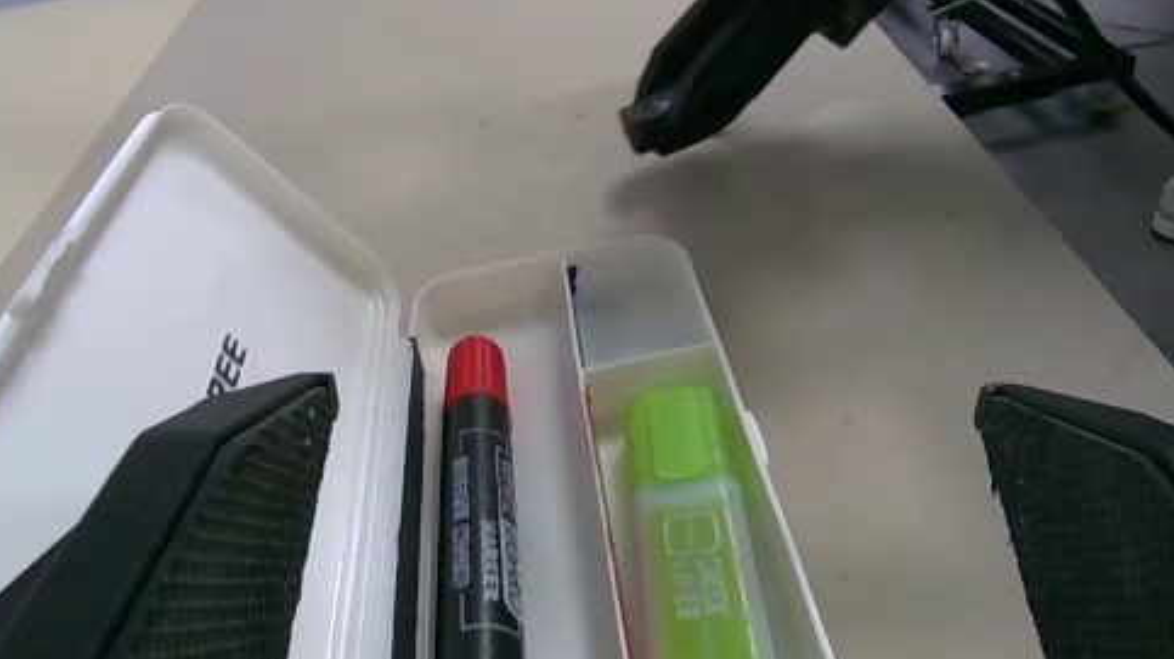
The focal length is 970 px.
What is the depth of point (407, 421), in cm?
25.0
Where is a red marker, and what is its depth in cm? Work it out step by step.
Pixel: (480, 616)
Edge pixels: (438, 547), (516, 547)
Size in the image = 516 − 438 = 78 px
True size ≈ 1.7 cm
Distance = focal length × true size ÷ size in the image = 970 × 1.7 ÷ 78 = 21.1 cm
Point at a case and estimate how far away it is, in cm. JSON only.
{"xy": [193, 280], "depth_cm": 22.7}
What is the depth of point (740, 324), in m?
0.29
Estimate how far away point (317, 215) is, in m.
0.28
